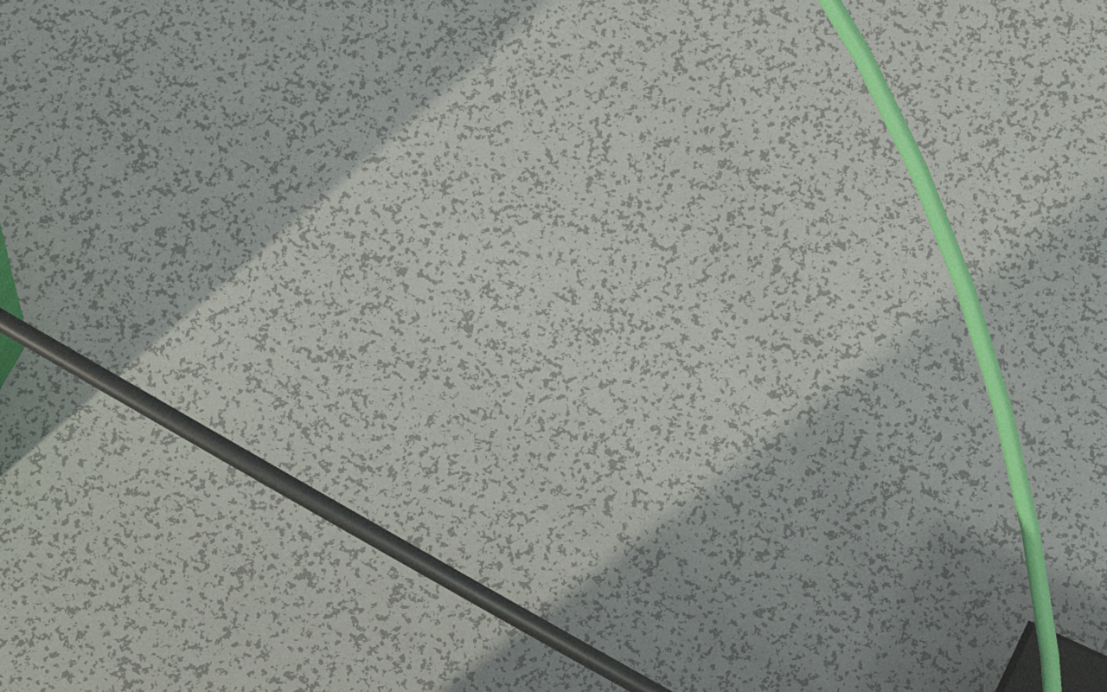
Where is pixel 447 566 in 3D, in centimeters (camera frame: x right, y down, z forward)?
(-2.1, 4.3, 83.8)

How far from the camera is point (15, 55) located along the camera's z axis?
1092 millimetres

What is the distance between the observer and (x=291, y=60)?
1.092 meters

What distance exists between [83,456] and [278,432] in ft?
0.158

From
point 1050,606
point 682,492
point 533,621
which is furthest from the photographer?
point 682,492

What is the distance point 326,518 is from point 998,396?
15.6 centimetres

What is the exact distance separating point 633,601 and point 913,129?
0.485 feet

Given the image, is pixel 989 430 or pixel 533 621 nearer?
pixel 533 621

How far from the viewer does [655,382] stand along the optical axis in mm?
1058

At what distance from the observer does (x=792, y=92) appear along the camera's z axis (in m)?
1.091

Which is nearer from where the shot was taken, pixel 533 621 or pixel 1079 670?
pixel 533 621

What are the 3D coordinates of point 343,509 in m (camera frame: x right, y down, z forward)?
(-0.041, 0.032, 0.833)

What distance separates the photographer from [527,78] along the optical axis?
1091 mm

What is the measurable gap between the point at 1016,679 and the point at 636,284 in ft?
0.497

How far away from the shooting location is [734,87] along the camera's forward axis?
1091mm

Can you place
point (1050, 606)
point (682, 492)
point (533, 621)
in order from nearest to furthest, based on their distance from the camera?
point (533, 621) < point (1050, 606) < point (682, 492)

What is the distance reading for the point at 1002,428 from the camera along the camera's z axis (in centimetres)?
90.5

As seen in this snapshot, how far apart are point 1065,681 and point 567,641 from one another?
0.183m

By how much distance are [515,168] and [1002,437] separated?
0.703 ft

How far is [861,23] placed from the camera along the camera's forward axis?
1.099m

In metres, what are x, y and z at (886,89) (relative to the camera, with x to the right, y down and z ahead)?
(0.067, -0.052, 0.859)

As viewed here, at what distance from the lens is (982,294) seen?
1069mm

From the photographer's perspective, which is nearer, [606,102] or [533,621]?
[533,621]
